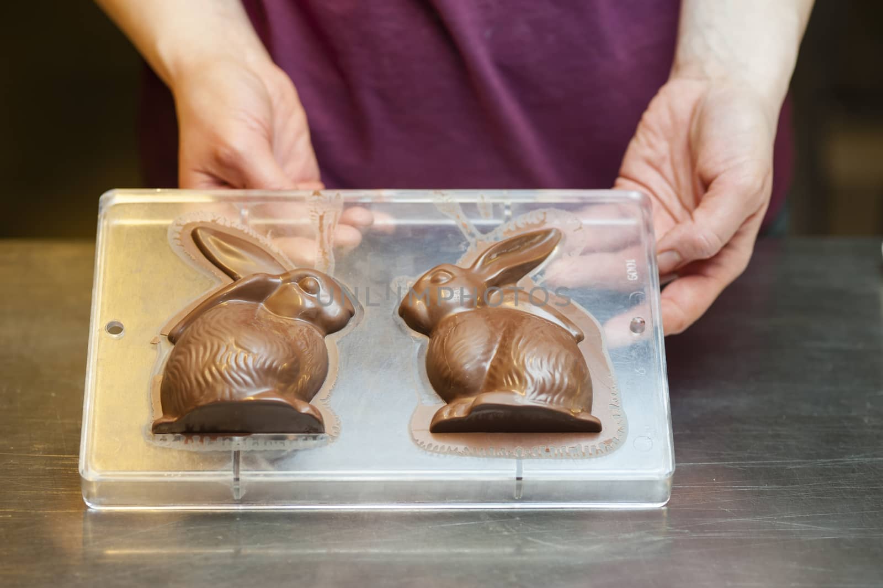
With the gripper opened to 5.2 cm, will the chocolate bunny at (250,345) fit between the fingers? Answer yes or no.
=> No.
